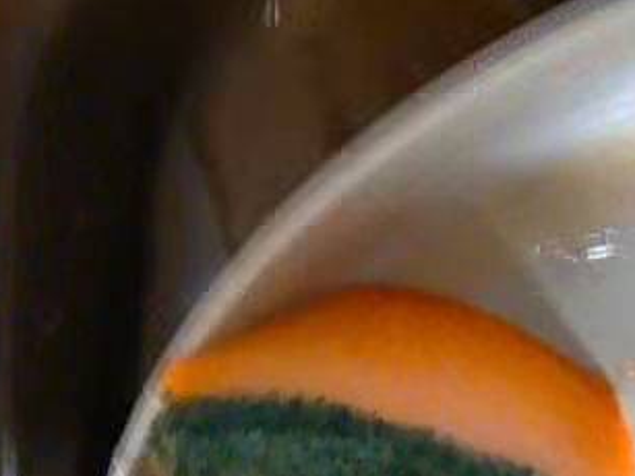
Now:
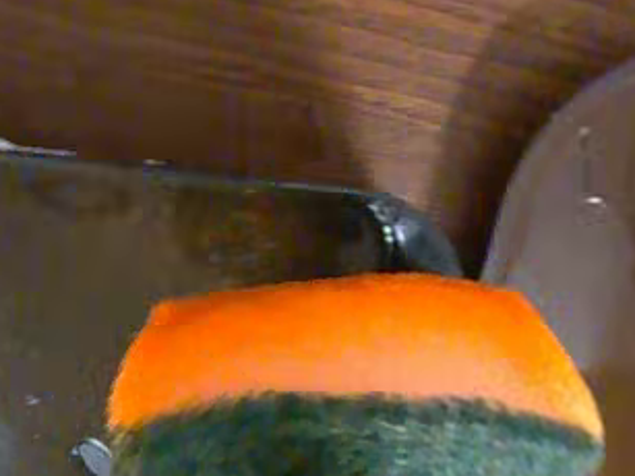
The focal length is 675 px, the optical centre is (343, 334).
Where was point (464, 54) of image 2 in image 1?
out of view
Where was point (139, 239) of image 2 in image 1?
out of view
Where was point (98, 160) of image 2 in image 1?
out of view
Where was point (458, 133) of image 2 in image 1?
out of view
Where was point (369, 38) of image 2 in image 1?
out of view
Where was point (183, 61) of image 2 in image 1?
out of view
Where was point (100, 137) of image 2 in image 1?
out of view
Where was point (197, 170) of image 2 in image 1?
out of view
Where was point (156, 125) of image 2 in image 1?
out of view
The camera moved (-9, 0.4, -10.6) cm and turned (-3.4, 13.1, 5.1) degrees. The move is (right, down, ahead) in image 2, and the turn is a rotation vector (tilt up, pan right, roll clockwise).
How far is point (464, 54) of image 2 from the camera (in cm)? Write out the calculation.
In image 1: out of view, so can't triangulate
Depth: about 16.4 cm
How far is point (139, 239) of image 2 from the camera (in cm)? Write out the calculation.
In image 1: out of view, so can't triangulate
Depth: about 17.3 cm
